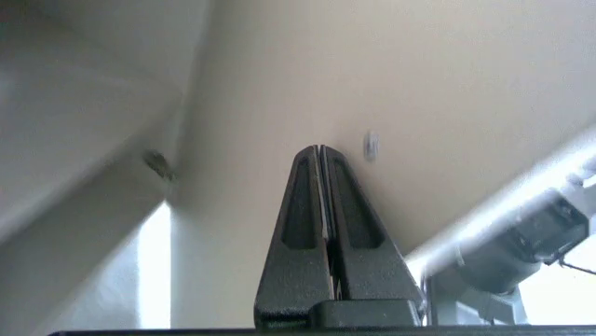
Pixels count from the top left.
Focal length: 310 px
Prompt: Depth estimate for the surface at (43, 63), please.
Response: 401 millimetres

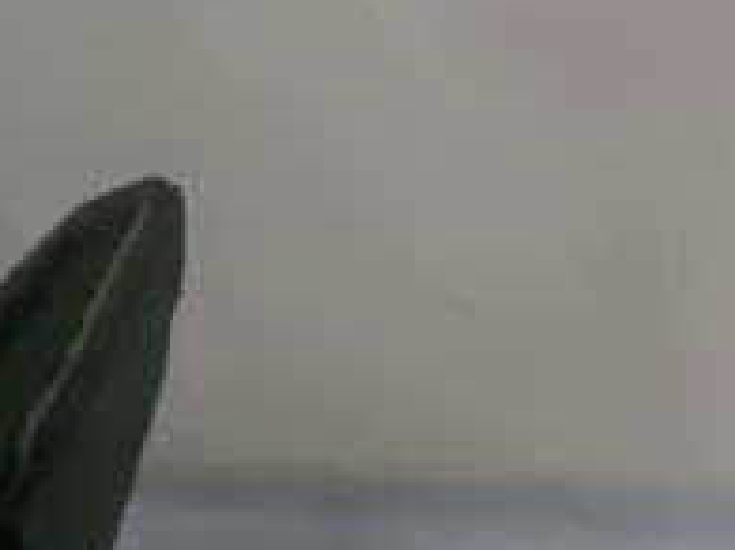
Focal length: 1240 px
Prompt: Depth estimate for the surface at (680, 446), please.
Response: 752 millimetres

